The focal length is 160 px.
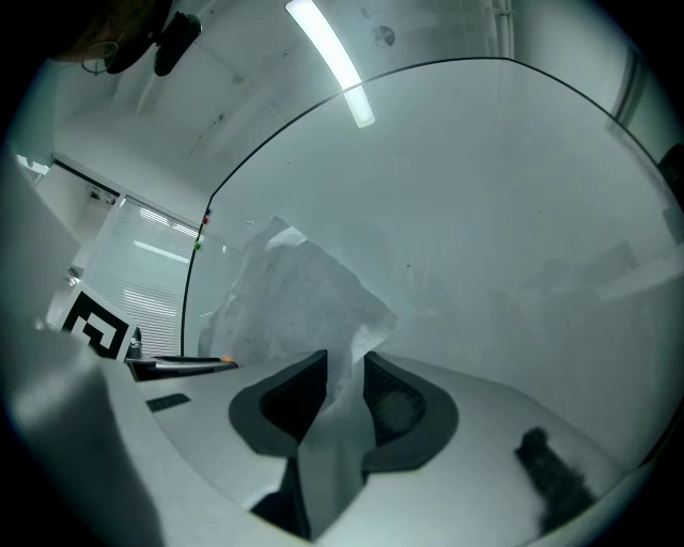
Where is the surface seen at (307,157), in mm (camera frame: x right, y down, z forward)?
(-61, -192, 233)

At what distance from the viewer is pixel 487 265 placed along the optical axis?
9.0cm

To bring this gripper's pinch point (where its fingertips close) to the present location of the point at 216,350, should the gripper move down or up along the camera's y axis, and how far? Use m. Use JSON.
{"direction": "down", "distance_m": 0.068}

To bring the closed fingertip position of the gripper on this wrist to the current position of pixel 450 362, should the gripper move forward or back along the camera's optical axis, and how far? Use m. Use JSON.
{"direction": "back", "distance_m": 0.022}

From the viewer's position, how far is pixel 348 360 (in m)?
0.120

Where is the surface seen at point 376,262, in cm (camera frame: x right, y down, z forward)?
(2.6, -0.8, 12.7)

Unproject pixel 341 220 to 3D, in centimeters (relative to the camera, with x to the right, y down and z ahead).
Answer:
(-0.3, -5.2, 15.6)

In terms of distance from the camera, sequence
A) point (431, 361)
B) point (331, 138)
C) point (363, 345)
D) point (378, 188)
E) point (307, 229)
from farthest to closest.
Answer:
point (331, 138), point (307, 229), point (378, 188), point (363, 345), point (431, 361)

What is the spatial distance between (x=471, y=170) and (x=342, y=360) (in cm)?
20.3

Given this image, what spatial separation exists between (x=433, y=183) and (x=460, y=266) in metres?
0.081

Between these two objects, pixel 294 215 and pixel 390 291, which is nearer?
pixel 390 291

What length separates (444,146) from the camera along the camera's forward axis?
0.423 ft

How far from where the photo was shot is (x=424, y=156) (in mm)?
136

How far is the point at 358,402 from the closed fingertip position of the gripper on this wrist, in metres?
0.046

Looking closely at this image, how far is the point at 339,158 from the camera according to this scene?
0.192m

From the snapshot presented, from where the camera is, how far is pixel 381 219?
5.39 inches

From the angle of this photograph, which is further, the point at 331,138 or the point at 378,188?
the point at 331,138

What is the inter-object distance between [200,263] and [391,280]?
0.455 meters

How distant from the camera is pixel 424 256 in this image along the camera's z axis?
0.112 m

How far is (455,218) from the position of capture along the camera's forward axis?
10.8cm

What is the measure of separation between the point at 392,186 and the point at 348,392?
0.182 metres

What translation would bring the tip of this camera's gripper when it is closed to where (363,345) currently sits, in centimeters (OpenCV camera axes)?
(2.3, 0.5, 1.3)

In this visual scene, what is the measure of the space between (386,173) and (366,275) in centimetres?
11.1

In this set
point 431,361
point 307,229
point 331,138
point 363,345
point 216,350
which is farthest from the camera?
point 331,138

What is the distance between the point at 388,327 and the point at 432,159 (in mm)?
164

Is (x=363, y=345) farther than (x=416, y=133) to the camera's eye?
No

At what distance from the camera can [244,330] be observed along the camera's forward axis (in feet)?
0.561
